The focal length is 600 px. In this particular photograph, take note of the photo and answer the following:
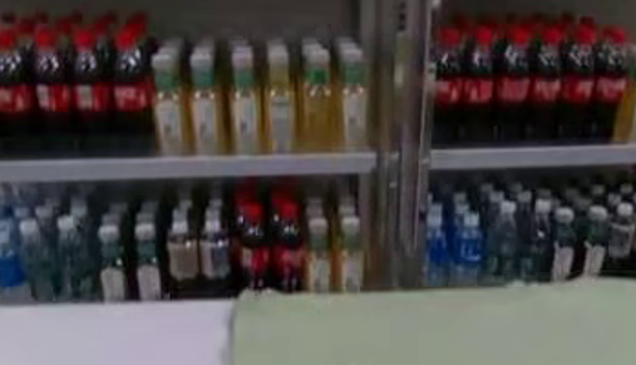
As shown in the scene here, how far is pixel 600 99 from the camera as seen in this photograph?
50.03 inches

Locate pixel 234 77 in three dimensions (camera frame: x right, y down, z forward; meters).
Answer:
(-0.158, -0.197, 1.183)

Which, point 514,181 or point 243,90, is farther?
point 514,181

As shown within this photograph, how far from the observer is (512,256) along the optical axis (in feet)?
4.387

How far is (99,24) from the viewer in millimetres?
1266

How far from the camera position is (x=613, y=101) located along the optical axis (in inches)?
50.15

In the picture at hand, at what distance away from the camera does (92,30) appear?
4.076ft

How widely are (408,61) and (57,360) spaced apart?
80.9 cm

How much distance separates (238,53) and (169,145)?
22.1cm

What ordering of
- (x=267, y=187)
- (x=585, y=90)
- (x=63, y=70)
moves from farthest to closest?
1. (x=267, y=187)
2. (x=585, y=90)
3. (x=63, y=70)

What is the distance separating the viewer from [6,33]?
1.194m

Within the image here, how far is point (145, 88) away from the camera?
117.1cm

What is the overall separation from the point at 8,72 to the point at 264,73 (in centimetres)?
46.4

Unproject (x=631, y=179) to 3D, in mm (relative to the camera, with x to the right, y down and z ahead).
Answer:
(791, -6, 1508)

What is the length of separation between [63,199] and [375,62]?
751mm

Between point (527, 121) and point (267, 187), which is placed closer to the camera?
point (527, 121)

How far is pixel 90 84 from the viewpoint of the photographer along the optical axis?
1152 millimetres

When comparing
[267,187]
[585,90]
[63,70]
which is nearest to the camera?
[63,70]

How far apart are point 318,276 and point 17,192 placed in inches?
28.26

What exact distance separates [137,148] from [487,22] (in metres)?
0.800

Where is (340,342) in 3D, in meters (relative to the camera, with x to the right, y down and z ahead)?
(0.018, 0.128, 0.472)

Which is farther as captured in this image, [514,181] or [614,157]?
[514,181]

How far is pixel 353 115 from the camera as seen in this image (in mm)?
1217
